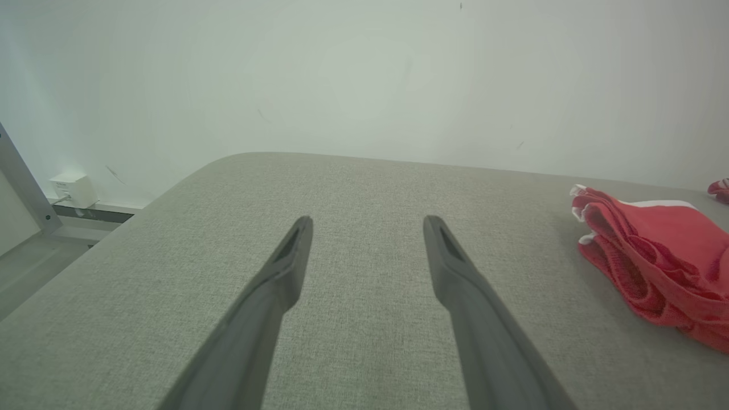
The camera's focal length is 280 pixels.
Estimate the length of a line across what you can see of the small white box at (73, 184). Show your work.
True size ≈ 10.0 cm
Endpoints: (73, 172), (73, 207)
Size in pixels = 207 − 172 = 35 px
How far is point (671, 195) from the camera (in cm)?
40.9
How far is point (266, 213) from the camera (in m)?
0.315
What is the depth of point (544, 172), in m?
0.629
